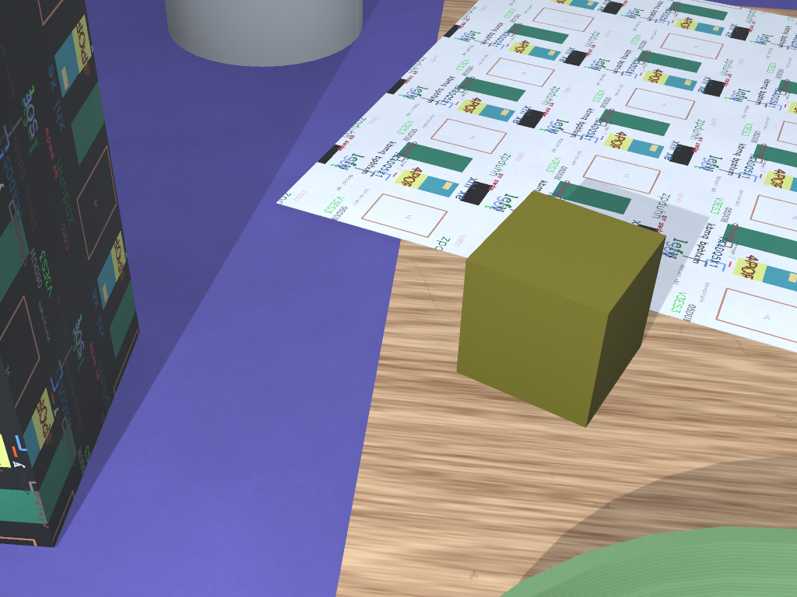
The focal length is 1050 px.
the spot at pixel (170, 539) → the block at (557, 305) length ... 9.4 cm
viewer distance to the block at (557, 305) ... 22.6 cm
farther object (the spot at pixel (170, 539) | the spot at pixel (605, 148)) ... The spot at pixel (605, 148)
